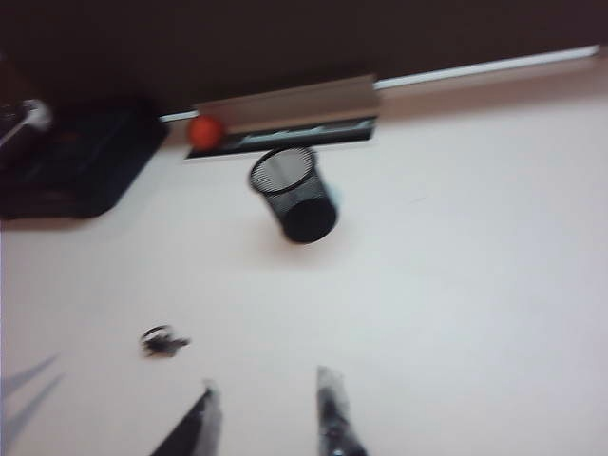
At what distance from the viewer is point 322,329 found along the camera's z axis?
47.1 cm

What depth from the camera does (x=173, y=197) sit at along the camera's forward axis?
753mm

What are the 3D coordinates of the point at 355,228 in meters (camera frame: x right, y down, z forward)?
(0.060, 0.002, 0.554)

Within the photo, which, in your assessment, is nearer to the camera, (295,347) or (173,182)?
(295,347)

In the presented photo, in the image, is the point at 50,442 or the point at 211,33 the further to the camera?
the point at 211,33

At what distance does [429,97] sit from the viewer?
690 mm

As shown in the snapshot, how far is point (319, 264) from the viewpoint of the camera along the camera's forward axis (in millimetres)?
535

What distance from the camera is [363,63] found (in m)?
0.71

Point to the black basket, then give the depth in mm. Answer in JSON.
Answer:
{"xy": [293, 193], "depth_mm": 508}

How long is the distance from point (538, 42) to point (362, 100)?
0.866 feet

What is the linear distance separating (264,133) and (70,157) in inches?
13.93

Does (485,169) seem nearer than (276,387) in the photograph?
No

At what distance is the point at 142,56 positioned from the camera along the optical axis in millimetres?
826

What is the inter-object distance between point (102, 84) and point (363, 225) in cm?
69.0

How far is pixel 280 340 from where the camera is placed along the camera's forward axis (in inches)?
18.91

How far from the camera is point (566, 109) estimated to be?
1.860 ft

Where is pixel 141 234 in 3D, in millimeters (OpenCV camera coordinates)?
(-277, 12, 713)

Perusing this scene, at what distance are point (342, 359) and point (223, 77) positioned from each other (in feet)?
1.94
